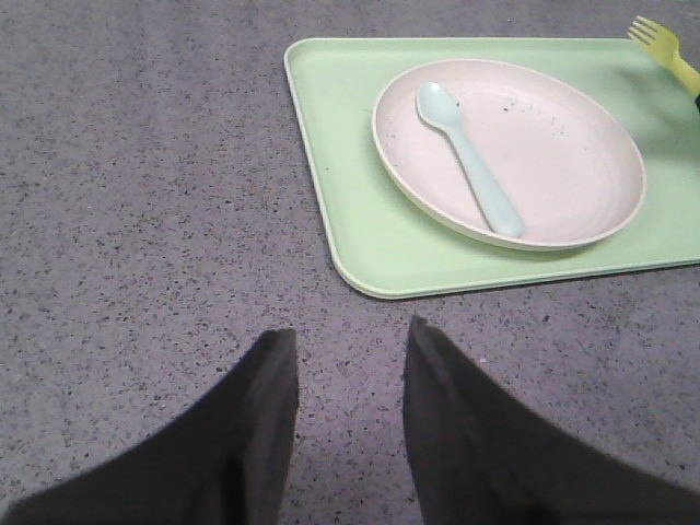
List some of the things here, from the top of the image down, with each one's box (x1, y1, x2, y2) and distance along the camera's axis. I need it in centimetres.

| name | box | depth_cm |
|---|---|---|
| green tray | [284, 38, 700, 299] | 34.5 |
| light blue spoon | [416, 82, 524, 237] | 42.7 |

